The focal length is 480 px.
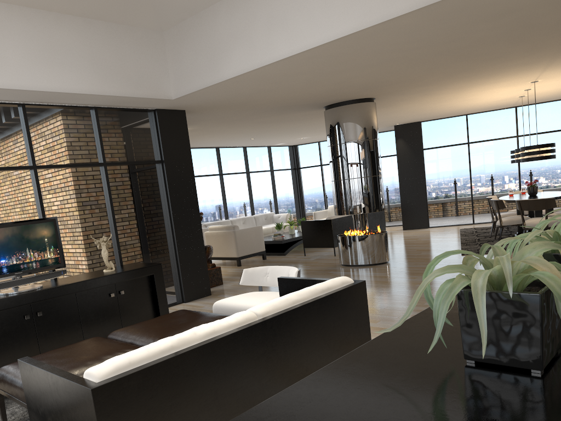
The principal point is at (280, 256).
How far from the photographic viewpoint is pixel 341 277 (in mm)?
3364

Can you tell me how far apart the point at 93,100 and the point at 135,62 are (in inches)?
26.7

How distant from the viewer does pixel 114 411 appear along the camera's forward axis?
2.01 meters

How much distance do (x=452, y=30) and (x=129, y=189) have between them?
4.26 m

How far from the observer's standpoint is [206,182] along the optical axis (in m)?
12.4

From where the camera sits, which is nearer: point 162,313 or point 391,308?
point 391,308

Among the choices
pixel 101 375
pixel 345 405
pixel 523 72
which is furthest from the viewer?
pixel 523 72

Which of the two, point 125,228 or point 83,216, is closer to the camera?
point 83,216

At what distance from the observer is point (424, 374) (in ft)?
2.98

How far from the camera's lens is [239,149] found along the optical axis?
1323cm

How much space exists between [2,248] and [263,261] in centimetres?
586

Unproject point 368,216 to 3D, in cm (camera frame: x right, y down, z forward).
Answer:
(194, -89, 1063)

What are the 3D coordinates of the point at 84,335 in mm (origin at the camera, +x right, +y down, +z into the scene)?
(-2134, 859, 5270)

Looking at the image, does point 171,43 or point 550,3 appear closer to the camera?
point 550,3

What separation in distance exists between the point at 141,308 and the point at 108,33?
10.4 feet

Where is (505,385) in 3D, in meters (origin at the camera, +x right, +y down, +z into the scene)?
(0.38, 0.22, 0.82)

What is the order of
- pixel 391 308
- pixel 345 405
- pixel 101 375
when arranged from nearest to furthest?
pixel 345 405 < pixel 101 375 < pixel 391 308

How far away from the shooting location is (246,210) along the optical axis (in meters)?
13.4

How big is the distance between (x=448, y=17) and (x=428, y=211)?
8856 mm

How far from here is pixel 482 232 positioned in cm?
1054

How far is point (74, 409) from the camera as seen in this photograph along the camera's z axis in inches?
82.4

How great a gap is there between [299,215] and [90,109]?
31.2 feet

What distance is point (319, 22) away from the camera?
4.50m
